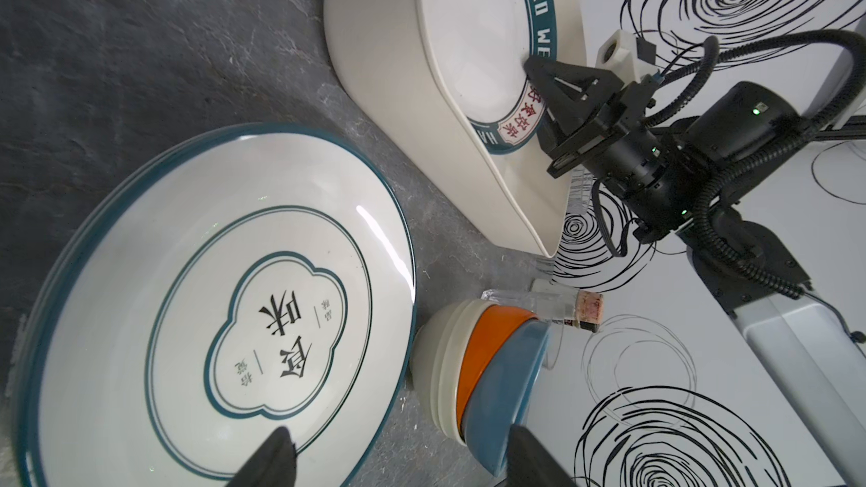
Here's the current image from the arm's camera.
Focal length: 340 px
What is the distance that the fingertips are from the orange bowl at (x=503, y=319)?
A. 19.5 cm B. 3.2 cm C. 5.9 cm D. 10.7 cm

A

Sideways distance, fingertips to the blue bowl at (x=500, y=398)?
A. left by 6.9 cm B. right by 6.9 cm

B

The top plate at (x=226, y=308), left of the hand or right of it?
A. left B. right

A

depth of the blue bowl at (x=500, y=398)
A. 23.7 cm B. 52.1 cm

A

depth of the top plate at (x=226, y=308)
A. 7.7 cm B. 15.9 cm

B

